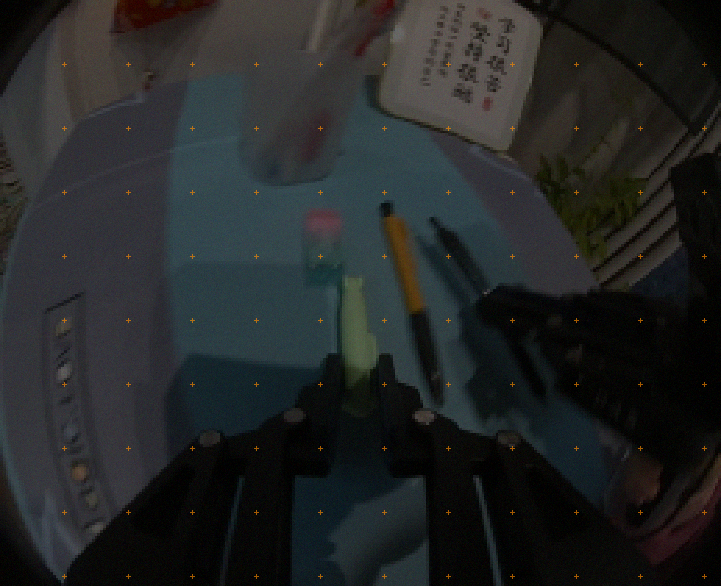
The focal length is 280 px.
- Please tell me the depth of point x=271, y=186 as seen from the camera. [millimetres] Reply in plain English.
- From the viewpoint of this photo, point x=271, y=186 is 169 mm away.
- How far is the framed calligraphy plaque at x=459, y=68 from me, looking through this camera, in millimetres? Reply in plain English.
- Looking through the camera, the framed calligraphy plaque at x=459, y=68 is about 226 mm away.
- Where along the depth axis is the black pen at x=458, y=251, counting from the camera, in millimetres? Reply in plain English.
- The distance between the lens and the black pen at x=458, y=251 is 160 mm.
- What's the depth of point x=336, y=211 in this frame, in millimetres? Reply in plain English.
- The distance between the lens and point x=336, y=211 is 173 mm.
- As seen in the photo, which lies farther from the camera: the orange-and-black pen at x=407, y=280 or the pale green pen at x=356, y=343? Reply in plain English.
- Comparing the pale green pen at x=356, y=343 and the orange-and-black pen at x=407, y=280, the more distant object is the orange-and-black pen.
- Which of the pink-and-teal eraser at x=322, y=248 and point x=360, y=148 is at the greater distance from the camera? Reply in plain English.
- Comparing point x=360, y=148 and the pink-and-teal eraser at x=322, y=248, the more distant object is point x=360, y=148.
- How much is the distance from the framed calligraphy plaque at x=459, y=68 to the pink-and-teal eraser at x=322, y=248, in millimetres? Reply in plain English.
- The estimated distance from the pink-and-teal eraser at x=322, y=248 to the framed calligraphy plaque at x=459, y=68 is 285 mm.
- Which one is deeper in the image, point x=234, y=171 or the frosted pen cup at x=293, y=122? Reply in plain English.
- Out of the frosted pen cup at x=293, y=122 and point x=234, y=171, the one further from the camera is point x=234, y=171.
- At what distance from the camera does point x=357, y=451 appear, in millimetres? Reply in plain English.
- The estimated depth of point x=357, y=451 from the camera is 112 mm.
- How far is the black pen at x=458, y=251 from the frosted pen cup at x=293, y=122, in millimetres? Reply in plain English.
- A straight line from the black pen at x=458, y=251 to the frosted pen cup at x=293, y=122 would be 124 mm long.
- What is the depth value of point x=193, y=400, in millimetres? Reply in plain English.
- The depth of point x=193, y=400 is 101 mm.
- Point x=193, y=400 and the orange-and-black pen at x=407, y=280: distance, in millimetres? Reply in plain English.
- A string stretched from point x=193, y=400 to the orange-and-black pen at x=407, y=280 would measure 128 mm.
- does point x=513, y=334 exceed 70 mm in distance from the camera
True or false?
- True
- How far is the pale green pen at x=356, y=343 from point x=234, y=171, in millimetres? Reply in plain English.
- Measured in 3D, the distance from the pale green pen at x=356, y=343 to point x=234, y=171 is 146 mm.
